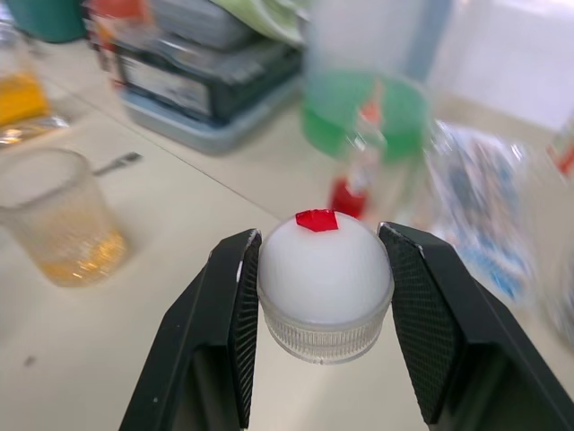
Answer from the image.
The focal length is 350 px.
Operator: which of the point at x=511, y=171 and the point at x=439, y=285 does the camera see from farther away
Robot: the point at x=511, y=171
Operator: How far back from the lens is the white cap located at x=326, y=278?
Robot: about 8.6 cm
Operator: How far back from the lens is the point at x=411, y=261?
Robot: about 8.0 cm
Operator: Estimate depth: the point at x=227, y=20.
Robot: about 37.9 cm
